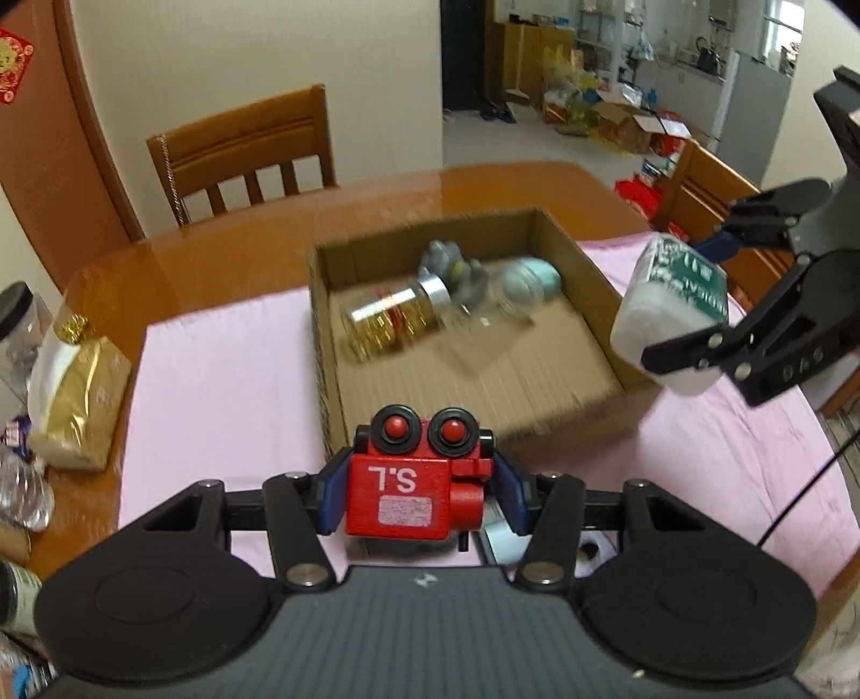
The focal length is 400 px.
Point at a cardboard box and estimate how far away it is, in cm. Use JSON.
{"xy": [557, 389], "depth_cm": 32.7}
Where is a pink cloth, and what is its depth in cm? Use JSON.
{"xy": [225, 391], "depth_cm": 35.0}
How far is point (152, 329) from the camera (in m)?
0.403
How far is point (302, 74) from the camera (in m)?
1.477
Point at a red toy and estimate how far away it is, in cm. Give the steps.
Pixel: (419, 474)
Opposite edges: (349, 469), (489, 476)
Span in the image = sqrt((489 - 349)^2 + (476 - 469)^2) = 140 px
Real span: about 4.7 cm
Distance = focal length * real span / span in the image = 400 * 4.7 / 140 = 13.4 cm
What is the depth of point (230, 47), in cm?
123.9
